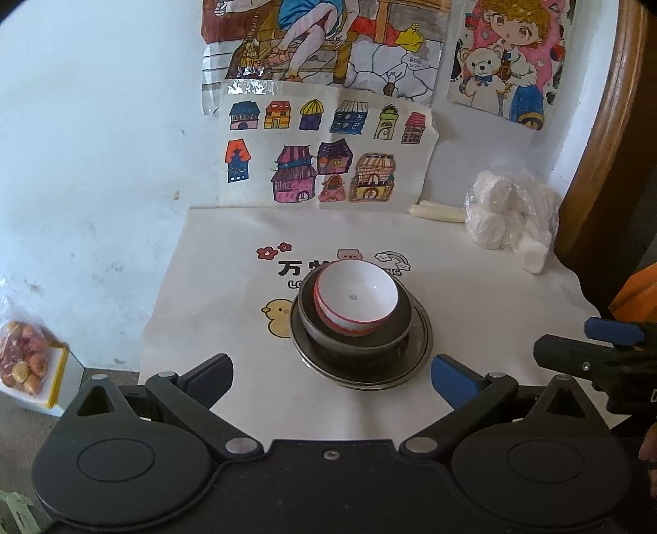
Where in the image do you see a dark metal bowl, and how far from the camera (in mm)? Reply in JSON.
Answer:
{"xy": [324, 329], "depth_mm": 306}

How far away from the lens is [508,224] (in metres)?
0.506

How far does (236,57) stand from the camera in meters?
0.351

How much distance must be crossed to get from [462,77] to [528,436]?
55.7 centimetres

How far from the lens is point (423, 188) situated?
571 millimetres

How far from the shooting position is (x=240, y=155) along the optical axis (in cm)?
47.2

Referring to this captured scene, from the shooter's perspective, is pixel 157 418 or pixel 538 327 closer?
pixel 157 418

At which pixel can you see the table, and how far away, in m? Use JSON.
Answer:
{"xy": [254, 394], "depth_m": 0.304}

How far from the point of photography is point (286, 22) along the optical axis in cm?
32.4

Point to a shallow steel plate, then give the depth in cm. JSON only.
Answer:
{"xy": [421, 348], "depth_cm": 33.4}

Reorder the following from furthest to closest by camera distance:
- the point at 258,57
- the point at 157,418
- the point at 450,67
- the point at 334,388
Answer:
1. the point at 450,67
2. the point at 258,57
3. the point at 334,388
4. the point at 157,418

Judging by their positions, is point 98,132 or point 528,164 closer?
point 98,132

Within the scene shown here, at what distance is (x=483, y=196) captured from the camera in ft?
1.621

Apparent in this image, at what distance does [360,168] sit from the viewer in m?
0.525

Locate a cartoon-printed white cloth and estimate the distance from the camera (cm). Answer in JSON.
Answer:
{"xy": [472, 295], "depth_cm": 45.0}

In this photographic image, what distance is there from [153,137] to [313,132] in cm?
27.7

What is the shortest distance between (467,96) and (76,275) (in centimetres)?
95.5

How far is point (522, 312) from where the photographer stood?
43.4 cm

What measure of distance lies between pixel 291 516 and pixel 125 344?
39.48 inches

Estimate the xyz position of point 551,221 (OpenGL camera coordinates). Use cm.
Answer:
(42.3, 11.8, -47.3)

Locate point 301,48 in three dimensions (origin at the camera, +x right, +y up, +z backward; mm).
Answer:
(-46, 348, -359)
